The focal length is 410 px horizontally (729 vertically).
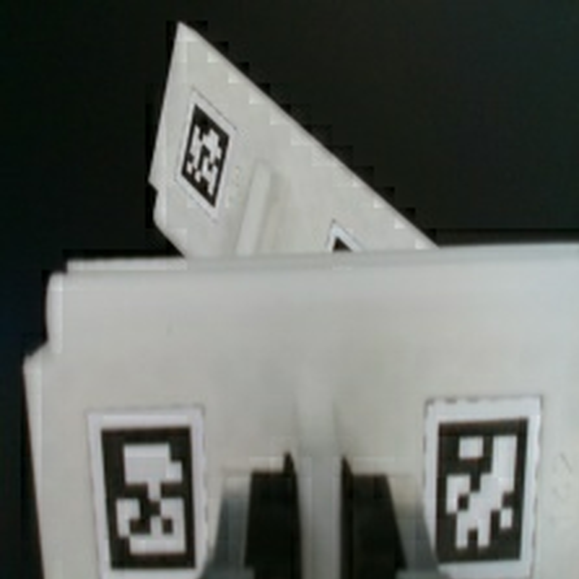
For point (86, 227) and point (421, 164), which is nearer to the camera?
point (421, 164)

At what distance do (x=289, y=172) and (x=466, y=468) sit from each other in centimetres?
9.3

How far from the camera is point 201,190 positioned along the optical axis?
0.616ft

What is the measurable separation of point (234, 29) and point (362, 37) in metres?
0.06

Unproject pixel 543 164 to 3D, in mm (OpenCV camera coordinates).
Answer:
(89, -24, 142)

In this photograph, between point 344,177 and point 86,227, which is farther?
point 86,227

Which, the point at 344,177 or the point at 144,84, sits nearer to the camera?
the point at 344,177

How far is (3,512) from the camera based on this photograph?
0.28 metres

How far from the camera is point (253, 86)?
17.5cm

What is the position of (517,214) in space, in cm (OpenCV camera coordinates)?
(8.2, -1.5, 14.6)

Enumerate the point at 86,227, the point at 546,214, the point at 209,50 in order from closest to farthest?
the point at 546,214, the point at 209,50, the point at 86,227

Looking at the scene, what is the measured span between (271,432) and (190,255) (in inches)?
3.81

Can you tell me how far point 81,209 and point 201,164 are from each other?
90 millimetres

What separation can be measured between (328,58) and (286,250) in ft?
0.16

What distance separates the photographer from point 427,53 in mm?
155

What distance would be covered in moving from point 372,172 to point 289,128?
3.5 centimetres

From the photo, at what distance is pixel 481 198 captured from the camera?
0.15m

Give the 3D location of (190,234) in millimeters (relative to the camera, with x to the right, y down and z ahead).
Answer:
(-46, -14, 191)

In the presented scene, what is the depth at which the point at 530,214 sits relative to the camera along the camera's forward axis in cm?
14.5

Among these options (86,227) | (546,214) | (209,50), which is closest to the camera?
(546,214)

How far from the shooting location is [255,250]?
0.522 feet

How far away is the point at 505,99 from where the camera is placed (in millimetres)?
146

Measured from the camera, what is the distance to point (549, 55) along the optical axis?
0.14m
